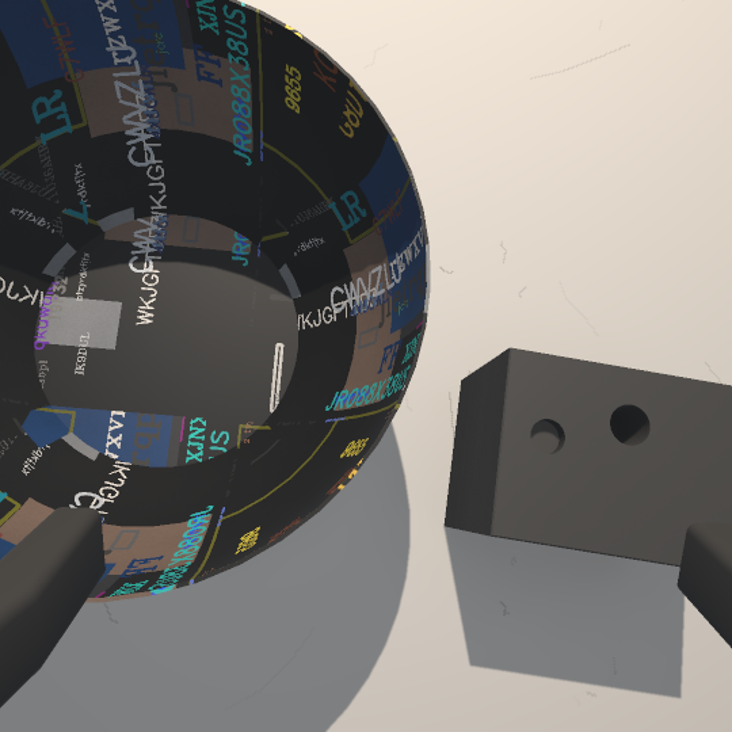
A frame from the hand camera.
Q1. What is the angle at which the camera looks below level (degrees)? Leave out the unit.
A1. 77

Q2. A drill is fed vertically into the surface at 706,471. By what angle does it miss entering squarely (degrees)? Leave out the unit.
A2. 0

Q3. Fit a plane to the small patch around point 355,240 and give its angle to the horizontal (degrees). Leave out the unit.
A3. 67

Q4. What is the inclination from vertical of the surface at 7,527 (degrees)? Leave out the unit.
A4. 20

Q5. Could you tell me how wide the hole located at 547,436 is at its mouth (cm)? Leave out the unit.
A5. 1.1

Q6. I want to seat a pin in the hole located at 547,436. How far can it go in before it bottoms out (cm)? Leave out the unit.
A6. 0.4

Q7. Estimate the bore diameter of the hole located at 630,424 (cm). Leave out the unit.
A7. 1.3

